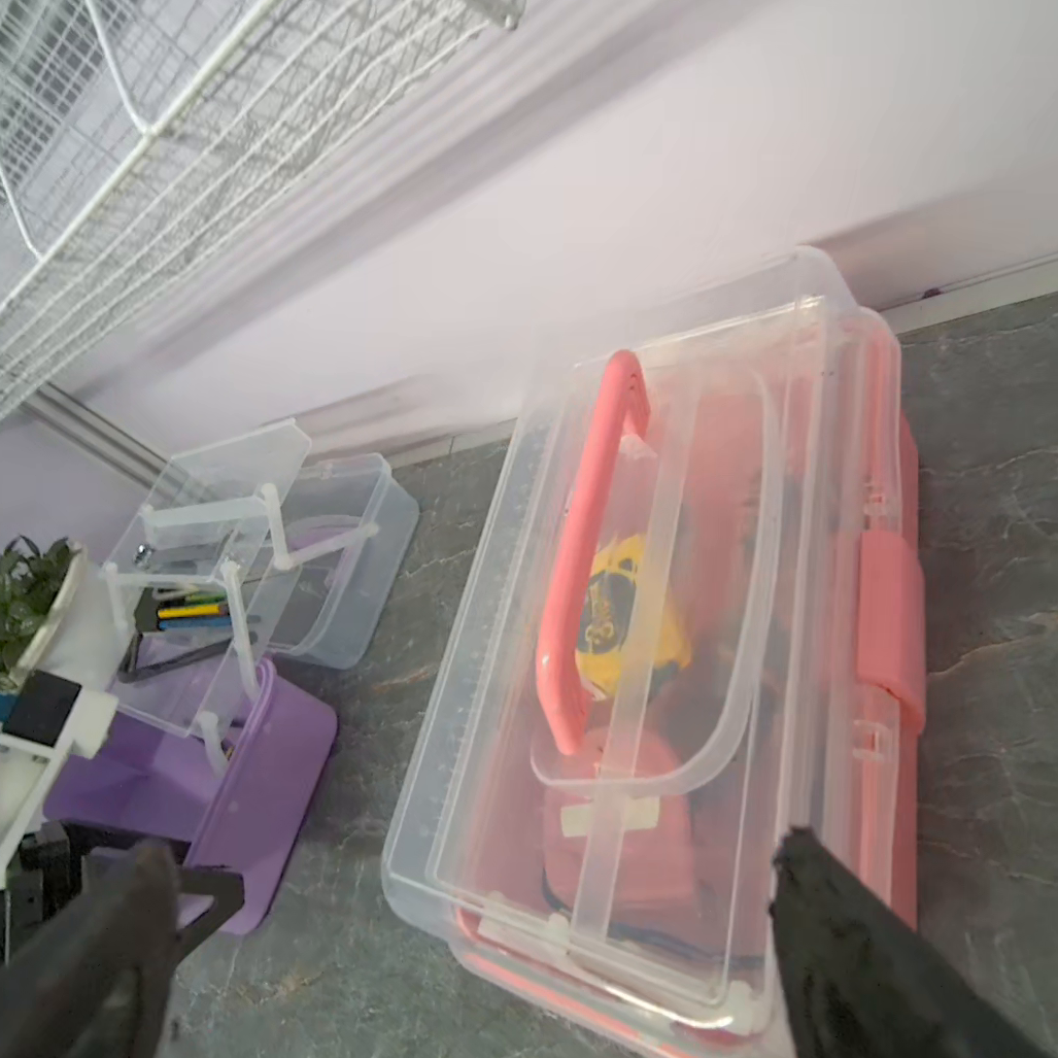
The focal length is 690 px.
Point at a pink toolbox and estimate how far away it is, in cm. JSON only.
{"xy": [777, 651], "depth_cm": 21.0}
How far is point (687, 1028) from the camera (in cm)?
19.4
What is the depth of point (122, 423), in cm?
82.0
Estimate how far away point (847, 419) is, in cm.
24.8
